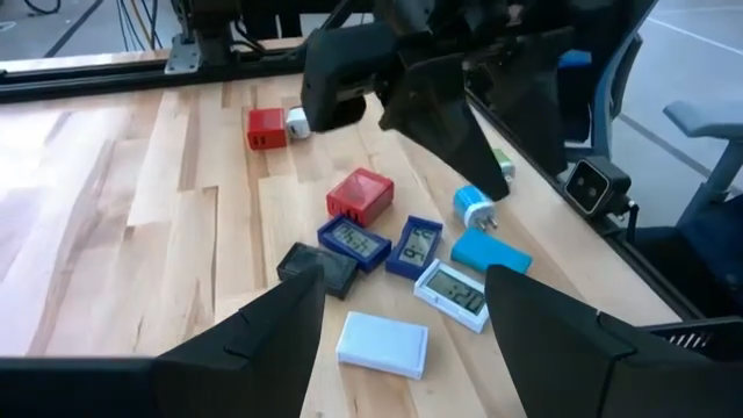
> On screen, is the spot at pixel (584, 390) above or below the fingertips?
Below.
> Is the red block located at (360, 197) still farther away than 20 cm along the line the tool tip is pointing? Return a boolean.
True
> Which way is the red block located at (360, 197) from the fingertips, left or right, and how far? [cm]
2.5 cm left.
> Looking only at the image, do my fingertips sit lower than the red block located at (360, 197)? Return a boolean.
True.
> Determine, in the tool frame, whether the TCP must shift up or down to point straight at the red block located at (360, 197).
Down.
